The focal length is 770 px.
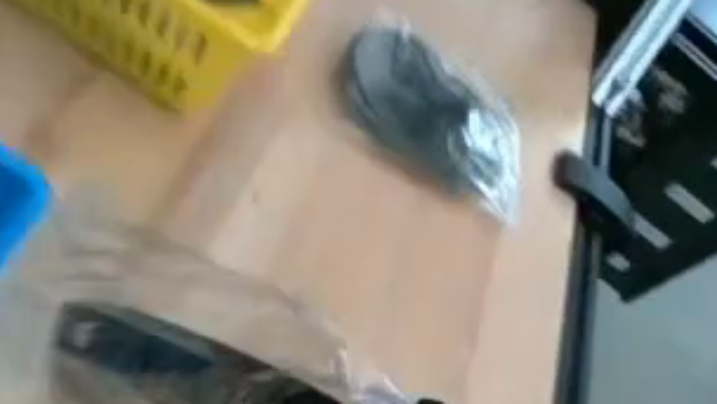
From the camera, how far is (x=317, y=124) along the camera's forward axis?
1.120 ft

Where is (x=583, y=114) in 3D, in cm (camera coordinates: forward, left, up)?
(48.3, -13.8, 5.2)

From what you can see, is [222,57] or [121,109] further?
[121,109]

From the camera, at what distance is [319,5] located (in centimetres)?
39.3

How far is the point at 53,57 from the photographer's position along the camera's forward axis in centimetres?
28.0

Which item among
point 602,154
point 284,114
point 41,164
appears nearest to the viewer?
point 41,164

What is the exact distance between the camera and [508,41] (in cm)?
47.8

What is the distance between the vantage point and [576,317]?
370 millimetres

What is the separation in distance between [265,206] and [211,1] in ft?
0.32

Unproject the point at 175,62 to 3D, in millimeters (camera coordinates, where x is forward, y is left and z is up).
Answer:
(274, 64, 48)

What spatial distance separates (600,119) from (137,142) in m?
0.32

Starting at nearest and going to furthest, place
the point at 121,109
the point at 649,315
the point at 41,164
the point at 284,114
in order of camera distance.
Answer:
the point at 41,164
the point at 121,109
the point at 284,114
the point at 649,315

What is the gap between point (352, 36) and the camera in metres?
0.39

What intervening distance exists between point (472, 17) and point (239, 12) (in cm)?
17.3

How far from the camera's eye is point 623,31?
56.3 centimetres

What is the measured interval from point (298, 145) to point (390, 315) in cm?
8.3

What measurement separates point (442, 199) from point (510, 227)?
0.138ft

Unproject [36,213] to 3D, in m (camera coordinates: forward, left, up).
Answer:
(0.176, 0.075, -0.003)

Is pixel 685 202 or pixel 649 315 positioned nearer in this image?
pixel 685 202

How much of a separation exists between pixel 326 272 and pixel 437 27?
198 millimetres

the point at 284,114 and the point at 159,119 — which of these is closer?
the point at 159,119

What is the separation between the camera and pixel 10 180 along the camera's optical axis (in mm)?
182

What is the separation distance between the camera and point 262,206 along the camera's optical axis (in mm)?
298
